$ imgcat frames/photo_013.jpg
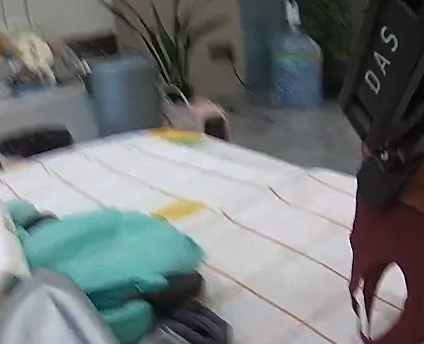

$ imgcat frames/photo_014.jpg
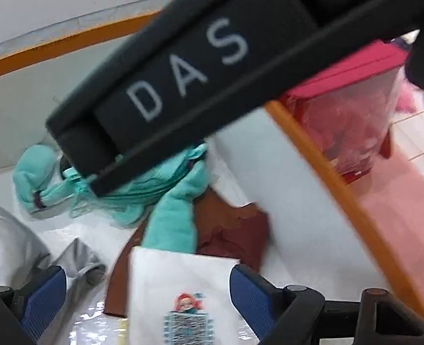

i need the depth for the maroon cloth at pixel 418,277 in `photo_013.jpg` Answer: 0.6 feet.
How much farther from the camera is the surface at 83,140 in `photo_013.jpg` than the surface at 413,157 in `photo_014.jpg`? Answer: 4.7 feet.
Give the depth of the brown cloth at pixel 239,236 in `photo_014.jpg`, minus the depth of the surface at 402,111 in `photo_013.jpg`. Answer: 0.4 feet.
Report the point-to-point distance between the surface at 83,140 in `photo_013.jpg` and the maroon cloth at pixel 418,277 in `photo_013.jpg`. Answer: 5.4 feet.
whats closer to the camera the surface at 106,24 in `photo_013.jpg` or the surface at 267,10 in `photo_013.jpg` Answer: The surface at 106,24 in `photo_013.jpg`.
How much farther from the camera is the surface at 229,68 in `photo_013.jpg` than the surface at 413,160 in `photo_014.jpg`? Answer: 7.2 feet.
